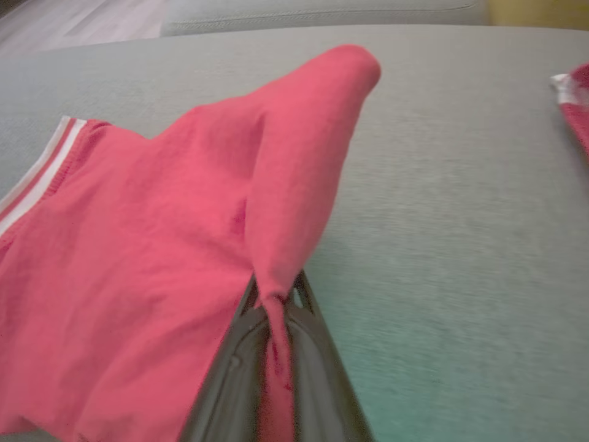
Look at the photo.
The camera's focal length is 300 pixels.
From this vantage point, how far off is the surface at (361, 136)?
213 millimetres.

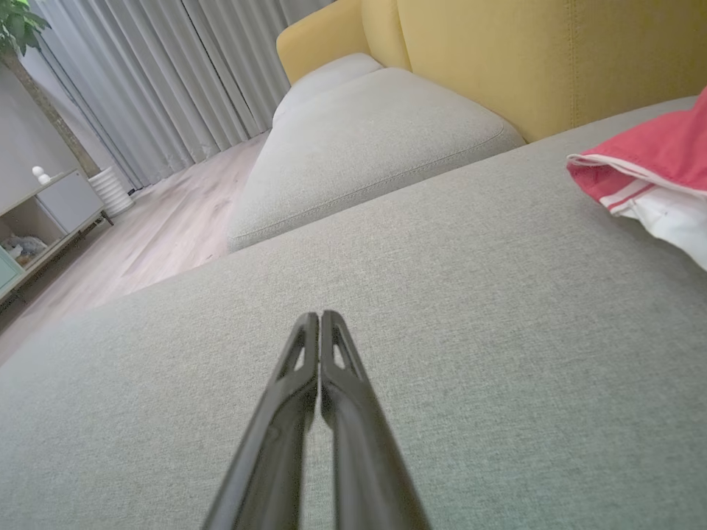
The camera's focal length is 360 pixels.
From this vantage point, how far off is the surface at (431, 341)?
229 millimetres.

